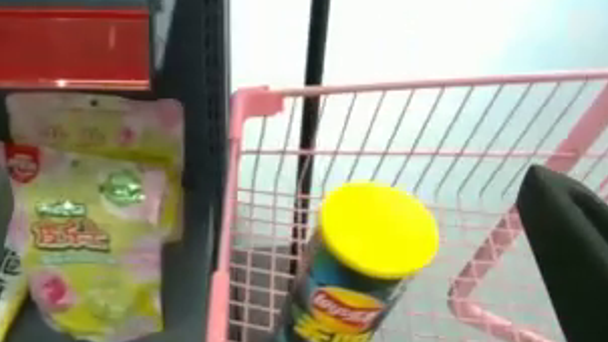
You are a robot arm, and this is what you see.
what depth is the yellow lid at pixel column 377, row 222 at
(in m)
Around 0.381 m

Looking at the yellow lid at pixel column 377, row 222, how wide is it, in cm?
Around 7.0 cm

